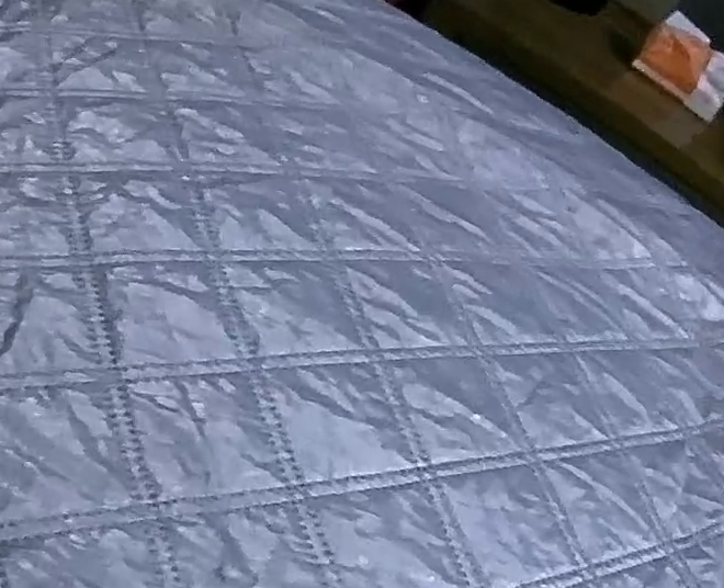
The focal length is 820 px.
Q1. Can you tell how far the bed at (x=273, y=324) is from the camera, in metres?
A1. 0.299 m.

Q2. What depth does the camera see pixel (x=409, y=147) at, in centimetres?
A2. 40.9 cm.

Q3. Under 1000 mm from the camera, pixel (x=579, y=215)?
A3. Yes.

